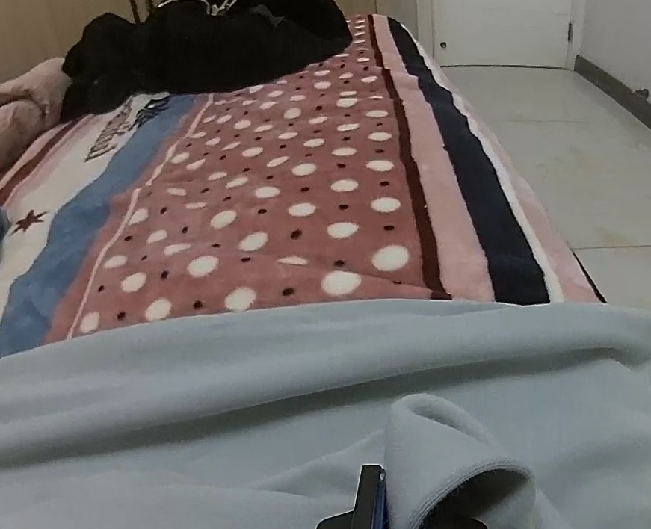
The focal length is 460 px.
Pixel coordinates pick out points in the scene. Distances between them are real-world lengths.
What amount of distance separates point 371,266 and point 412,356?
3.32 inches

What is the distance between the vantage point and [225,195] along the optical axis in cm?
38.1

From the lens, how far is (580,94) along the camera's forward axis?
1.904 meters

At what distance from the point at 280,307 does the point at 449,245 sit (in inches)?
4.33

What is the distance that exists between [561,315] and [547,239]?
108 mm

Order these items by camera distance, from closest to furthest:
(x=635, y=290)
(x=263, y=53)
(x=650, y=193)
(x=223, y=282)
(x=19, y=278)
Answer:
1. (x=223, y=282)
2. (x=19, y=278)
3. (x=263, y=53)
4. (x=635, y=290)
5. (x=650, y=193)

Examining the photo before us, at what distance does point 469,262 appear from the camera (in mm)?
264

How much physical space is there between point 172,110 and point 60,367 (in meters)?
0.490

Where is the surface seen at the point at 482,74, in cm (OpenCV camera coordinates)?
(76.4, -103.1, 217.2)

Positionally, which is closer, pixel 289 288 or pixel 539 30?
pixel 289 288

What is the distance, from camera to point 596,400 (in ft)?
0.591

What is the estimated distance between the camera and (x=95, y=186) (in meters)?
0.491

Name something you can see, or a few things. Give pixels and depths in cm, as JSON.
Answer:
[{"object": "patterned bed blanket", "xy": [270, 205], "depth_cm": 34.9}]

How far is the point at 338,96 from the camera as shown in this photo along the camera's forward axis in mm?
529

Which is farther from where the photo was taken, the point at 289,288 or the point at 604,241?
the point at 604,241

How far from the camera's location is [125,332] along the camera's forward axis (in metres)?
0.251

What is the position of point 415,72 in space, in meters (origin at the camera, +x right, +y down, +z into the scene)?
(0.109, -0.261, 0.572)

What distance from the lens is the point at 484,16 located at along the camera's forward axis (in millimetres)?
2097
